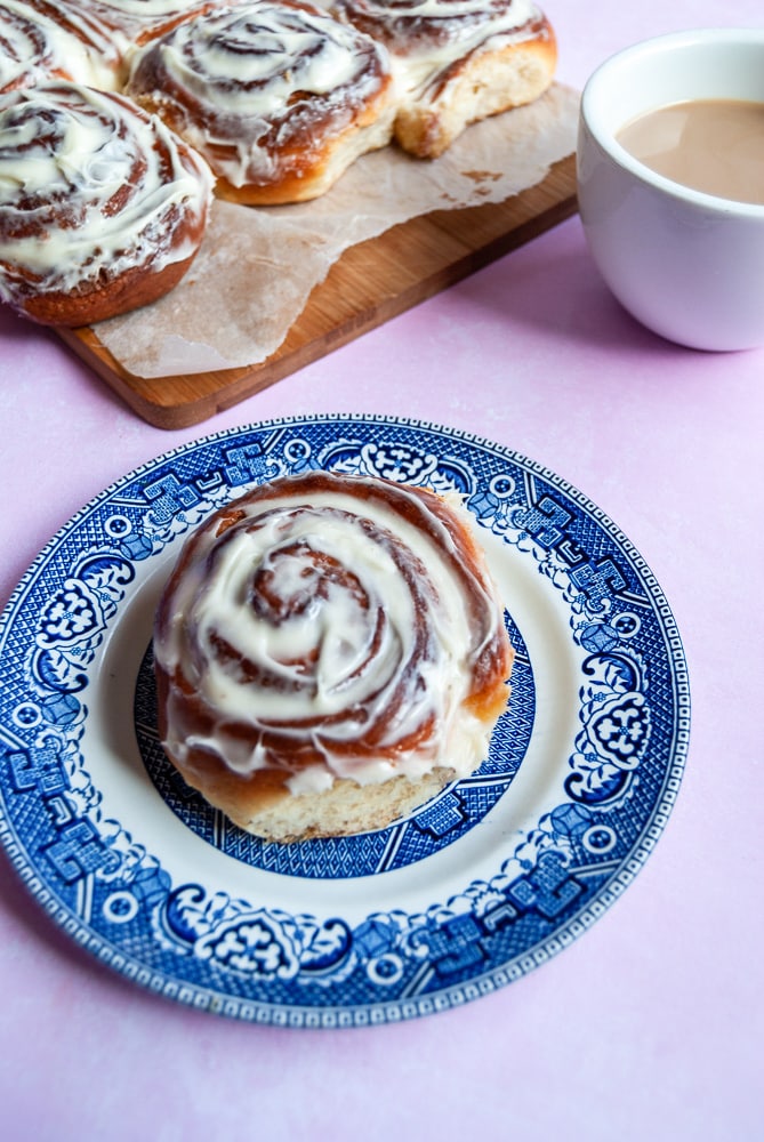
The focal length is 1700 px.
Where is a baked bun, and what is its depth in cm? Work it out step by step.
Position in the image: (328, 653)
Edge pixels: (228, 814), (431, 492)
Apparent size = sqrt((431 - 228)^2 + (814 - 492)^2) = 381 px
True size: about 9.4 cm
Depth = focal length * true size / apparent size = 1700 * 9.4 / 381 = 41.9 cm
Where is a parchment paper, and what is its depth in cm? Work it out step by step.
Position in the image: (319, 232)
Edge pixels: (117, 355), (576, 102)
Apparent size = sqrt((576 - 117)^2 + (355 - 102)^2) = 524 px
True size: about 17.6 cm
Depth = focal length * true size / apparent size = 1700 * 17.6 / 524 = 57.1 cm
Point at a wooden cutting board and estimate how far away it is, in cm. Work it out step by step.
Position in the image: (351, 297)
Edge pixels: (127, 402), (574, 192)
Apparent size = sqrt((574 - 127)^2 + (402 - 192)^2) = 494 px
True size: about 16.4 cm
Depth = focal length * true size / apparent size = 1700 * 16.4 / 494 = 56.4 cm
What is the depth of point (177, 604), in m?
0.435
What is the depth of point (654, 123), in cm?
54.7
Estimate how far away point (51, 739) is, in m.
0.431
